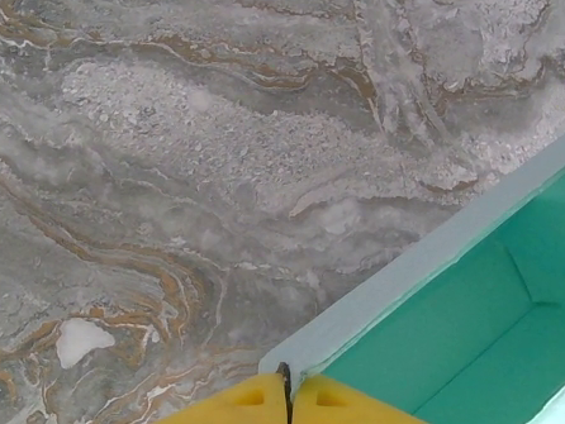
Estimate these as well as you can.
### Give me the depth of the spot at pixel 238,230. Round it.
0.23 m

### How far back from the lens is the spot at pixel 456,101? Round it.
0.31 m

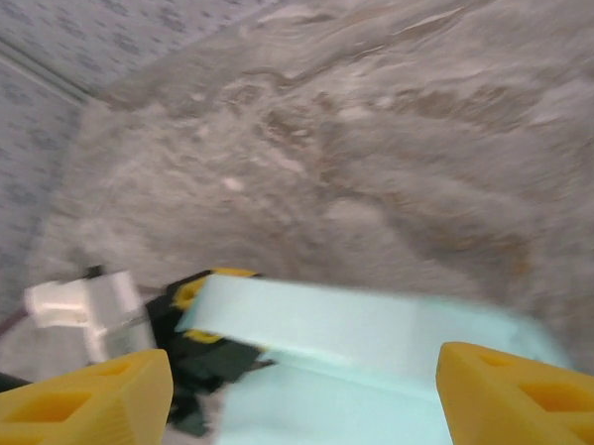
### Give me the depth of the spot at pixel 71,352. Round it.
0.50 m

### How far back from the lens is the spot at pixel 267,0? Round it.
0.54 m

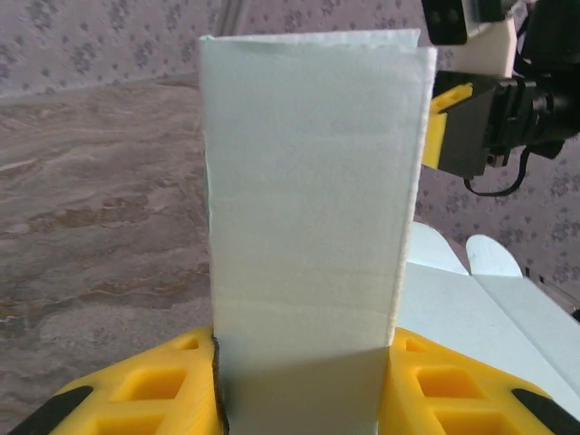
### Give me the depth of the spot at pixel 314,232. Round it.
0.07 m

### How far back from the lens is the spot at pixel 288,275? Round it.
0.07 m

